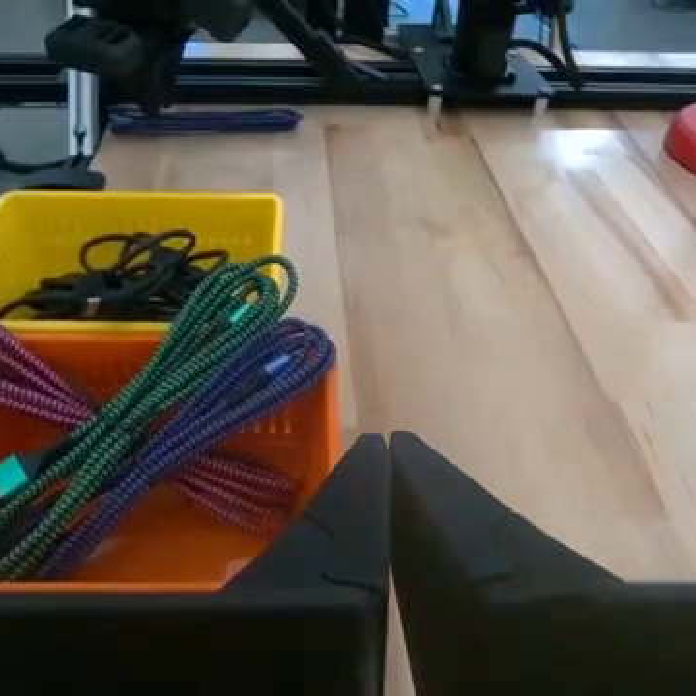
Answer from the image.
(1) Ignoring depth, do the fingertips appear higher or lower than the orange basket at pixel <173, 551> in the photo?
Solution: higher
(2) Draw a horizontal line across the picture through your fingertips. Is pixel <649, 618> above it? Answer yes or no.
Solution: no
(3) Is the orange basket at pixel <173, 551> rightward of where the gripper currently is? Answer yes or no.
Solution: no
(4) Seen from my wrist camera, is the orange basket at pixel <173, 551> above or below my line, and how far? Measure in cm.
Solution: 11.3 centimeters down
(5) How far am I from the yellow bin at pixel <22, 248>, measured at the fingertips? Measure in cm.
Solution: 29.7 centimeters
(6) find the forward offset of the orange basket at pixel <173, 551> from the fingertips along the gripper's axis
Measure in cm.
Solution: 11.8 centimeters
